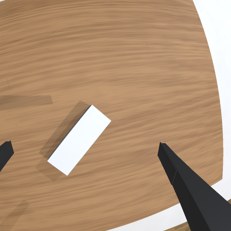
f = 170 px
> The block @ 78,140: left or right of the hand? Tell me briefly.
Left, as far as I can tell.
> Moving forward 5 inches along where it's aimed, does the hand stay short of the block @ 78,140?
No
